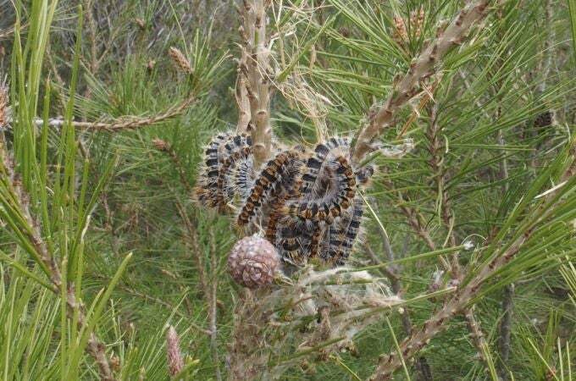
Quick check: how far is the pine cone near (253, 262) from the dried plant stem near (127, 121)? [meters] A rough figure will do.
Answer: It comes to 0.19 m.
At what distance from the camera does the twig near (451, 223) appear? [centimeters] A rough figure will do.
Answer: Roughly 36 cm.
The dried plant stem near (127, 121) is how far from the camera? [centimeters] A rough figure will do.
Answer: The camera is 42 cm from the dried plant stem near (127, 121).
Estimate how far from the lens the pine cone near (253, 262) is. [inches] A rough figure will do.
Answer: The pine cone near (253, 262) sits about 10 in away.
